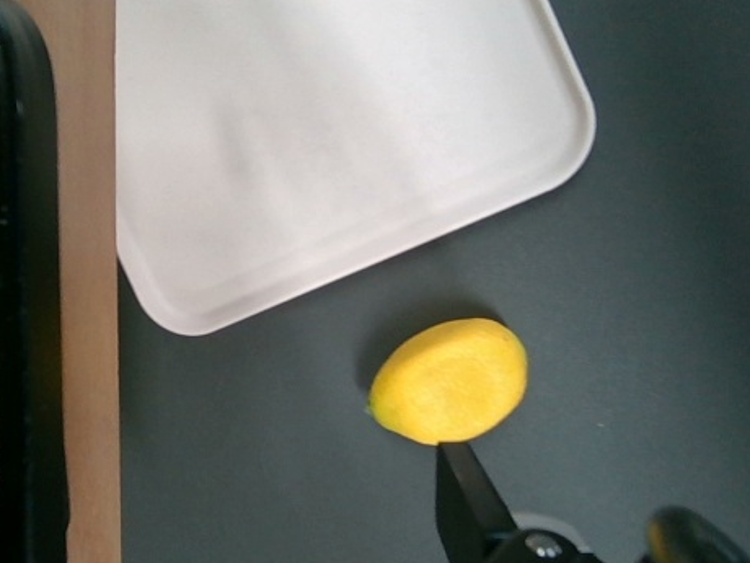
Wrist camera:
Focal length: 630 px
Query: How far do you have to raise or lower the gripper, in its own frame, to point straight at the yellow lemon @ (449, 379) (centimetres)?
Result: Down by 4.0 cm.
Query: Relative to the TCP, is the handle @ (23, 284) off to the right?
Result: No.
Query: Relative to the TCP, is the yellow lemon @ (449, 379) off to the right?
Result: Yes.
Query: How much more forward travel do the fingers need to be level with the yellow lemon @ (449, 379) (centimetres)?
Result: About 16.1 cm.
